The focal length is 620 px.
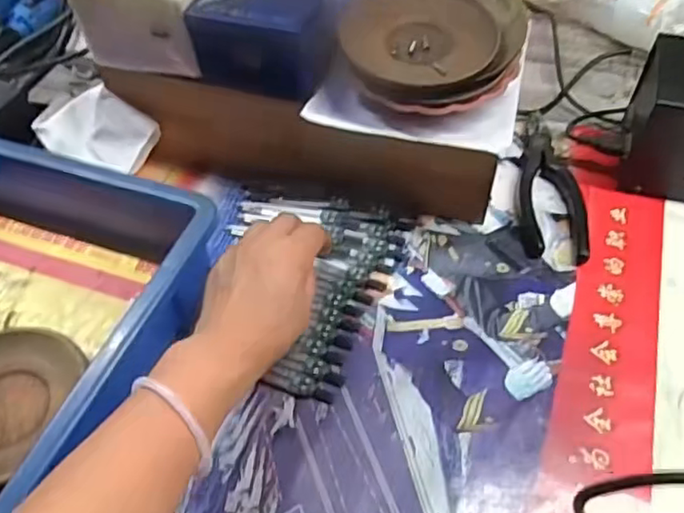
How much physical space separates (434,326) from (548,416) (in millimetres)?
105

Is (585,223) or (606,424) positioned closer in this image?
(606,424)

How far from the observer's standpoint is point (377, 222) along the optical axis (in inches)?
20.64

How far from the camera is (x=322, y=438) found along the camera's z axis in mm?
424

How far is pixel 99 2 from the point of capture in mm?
466

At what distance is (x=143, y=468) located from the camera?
308 mm

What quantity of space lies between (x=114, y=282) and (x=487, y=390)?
0.978 ft

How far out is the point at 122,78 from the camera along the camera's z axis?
530 mm

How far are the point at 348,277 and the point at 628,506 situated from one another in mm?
253

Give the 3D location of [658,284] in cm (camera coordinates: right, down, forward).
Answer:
(25.2, 2.2, 48.4)

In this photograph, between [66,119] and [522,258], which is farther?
[66,119]

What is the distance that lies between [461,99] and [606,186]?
0.190 meters

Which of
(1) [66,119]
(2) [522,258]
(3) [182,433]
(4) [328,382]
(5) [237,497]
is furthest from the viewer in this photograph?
(1) [66,119]

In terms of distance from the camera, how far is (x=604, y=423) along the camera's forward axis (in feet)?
1.377

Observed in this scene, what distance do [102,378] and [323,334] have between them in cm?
15.7

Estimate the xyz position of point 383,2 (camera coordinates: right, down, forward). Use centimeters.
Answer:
(3.2, -19.4, 48.1)

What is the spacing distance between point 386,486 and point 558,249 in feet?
0.789

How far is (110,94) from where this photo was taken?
21.42 inches

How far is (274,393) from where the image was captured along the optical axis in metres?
0.448

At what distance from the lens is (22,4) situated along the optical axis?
662 mm

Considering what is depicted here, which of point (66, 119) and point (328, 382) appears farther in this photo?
point (66, 119)

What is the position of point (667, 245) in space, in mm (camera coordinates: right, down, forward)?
(271, -9, 506)

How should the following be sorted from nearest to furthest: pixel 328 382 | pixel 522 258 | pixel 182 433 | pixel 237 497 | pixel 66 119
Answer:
pixel 182 433
pixel 237 497
pixel 328 382
pixel 522 258
pixel 66 119
